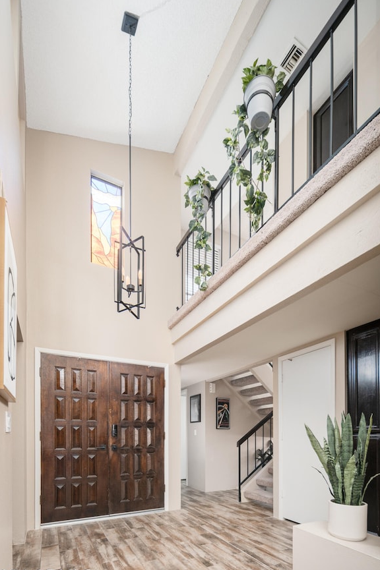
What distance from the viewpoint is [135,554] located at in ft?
12.7

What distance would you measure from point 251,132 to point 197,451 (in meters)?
6.60

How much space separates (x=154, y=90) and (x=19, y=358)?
141 inches

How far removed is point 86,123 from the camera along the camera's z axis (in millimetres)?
5770

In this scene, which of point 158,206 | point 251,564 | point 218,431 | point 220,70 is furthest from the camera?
point 218,431

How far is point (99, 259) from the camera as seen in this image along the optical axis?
598 centimetres

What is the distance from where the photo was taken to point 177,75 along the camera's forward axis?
5127mm

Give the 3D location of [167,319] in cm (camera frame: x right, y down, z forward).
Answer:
(-31, 49, 613)

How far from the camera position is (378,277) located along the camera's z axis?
103 inches

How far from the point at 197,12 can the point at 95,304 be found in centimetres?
353

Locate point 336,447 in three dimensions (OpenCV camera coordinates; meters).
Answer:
(0.86, 0.96, 2.50)

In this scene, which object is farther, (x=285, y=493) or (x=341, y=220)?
(x=285, y=493)

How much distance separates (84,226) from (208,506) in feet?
14.2

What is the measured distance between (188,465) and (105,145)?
20.3ft

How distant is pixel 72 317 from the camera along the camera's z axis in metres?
5.46

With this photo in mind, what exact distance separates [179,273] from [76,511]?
3.39 metres

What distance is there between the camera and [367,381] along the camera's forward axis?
3.92 m

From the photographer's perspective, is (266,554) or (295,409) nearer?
(266,554)

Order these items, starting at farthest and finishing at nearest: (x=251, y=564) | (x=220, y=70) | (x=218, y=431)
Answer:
(x=218, y=431) → (x=220, y=70) → (x=251, y=564)

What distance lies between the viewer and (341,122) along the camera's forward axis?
4.73m

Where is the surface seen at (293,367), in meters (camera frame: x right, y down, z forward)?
(1.27, 1.00, 5.18)

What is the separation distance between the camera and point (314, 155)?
5.09m

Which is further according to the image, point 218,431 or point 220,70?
point 218,431
